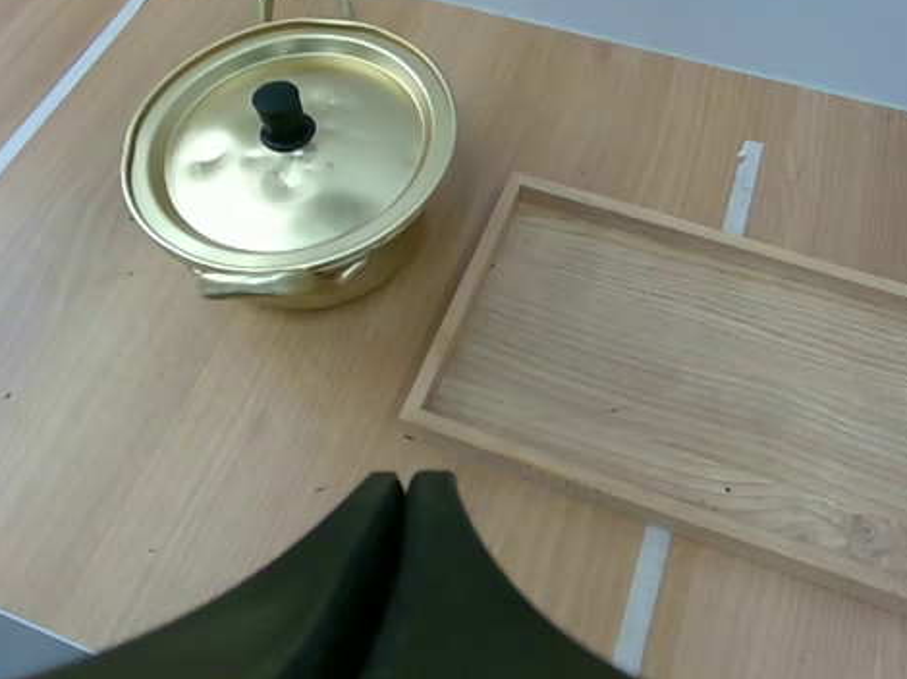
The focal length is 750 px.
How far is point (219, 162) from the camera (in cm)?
37.4
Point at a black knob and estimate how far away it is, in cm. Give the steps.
Location: (288, 130)
Edge pixels: (274, 81), (293, 152)
Size in the image = √((293 − 274)² + (152 − 81)²) = 73 px
Physical size ≈ 3.4 cm
Depth = focal length × physical size ÷ size in the image = 750 × 3.4 ÷ 73 = 34.9 cm
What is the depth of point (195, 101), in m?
0.401
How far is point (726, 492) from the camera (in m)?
0.354
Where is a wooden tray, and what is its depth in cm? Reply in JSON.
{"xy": [772, 402], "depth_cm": 37.5}
